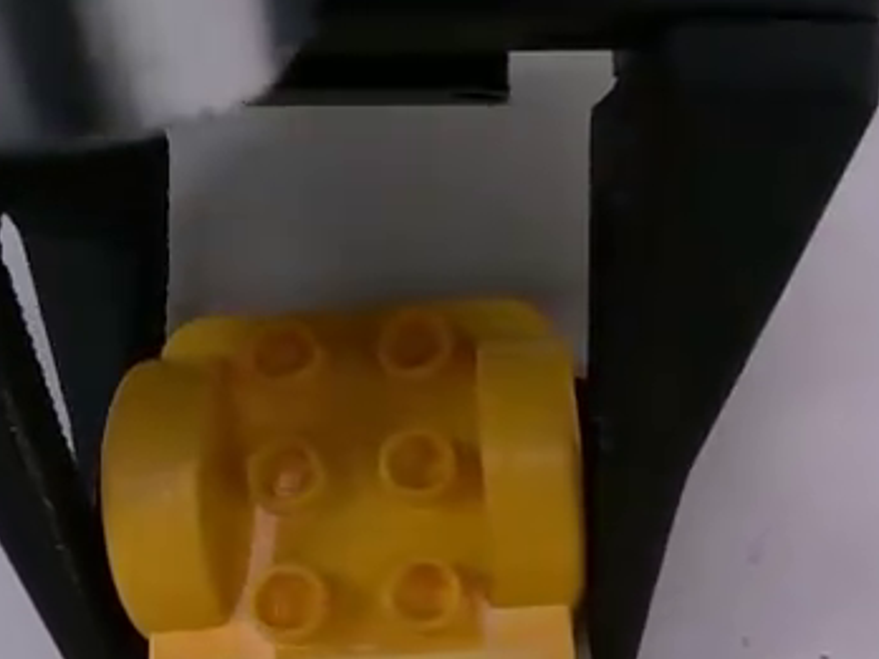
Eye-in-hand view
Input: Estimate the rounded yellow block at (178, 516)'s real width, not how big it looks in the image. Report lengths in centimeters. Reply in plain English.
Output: 1.5 cm
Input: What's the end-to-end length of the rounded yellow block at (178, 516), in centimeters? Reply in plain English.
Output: It's 3.0 cm long.
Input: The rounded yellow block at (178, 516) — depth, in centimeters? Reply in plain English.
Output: The depth is 10.4 cm.
